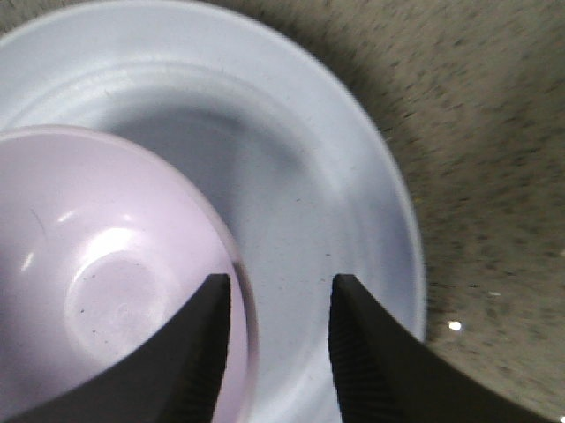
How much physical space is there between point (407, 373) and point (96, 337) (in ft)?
0.451

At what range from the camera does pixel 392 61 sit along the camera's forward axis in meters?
0.187

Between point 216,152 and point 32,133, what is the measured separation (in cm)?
7.0

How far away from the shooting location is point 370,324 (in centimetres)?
9.2

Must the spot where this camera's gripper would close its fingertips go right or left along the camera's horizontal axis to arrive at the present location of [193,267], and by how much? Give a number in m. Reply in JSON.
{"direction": "left", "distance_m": 0.034}

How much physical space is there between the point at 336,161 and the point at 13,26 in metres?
0.170

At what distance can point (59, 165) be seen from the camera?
139 mm

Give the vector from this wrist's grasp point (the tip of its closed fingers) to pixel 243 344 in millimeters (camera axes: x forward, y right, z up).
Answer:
(7, -12, -13)

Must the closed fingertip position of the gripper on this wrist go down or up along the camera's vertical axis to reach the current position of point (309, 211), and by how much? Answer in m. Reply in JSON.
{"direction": "up", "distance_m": 0.025}

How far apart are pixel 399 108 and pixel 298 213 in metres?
0.062

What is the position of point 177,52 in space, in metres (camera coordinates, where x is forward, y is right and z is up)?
(0.172, -0.042, 0.057)

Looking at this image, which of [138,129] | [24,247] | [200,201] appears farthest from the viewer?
[138,129]

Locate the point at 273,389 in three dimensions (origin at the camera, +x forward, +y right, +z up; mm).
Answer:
(168, -4, -73)

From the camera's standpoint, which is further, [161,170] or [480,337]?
[480,337]

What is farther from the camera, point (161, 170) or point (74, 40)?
point (74, 40)

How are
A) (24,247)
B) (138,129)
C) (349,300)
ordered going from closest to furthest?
(349,300) → (24,247) → (138,129)

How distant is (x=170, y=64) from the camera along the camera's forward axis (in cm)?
17.5

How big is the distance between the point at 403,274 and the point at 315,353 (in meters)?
0.047

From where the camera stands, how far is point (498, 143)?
17.9 cm

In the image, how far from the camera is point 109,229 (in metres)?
0.171

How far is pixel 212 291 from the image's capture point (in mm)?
106

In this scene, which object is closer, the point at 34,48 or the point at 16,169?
the point at 16,169

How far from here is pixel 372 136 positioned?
154 mm

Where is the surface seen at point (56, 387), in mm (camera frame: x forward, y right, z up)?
(163, -84, -70)

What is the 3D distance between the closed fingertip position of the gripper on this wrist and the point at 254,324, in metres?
0.017

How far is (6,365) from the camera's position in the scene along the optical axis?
0.158 meters

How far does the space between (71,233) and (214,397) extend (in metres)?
0.091
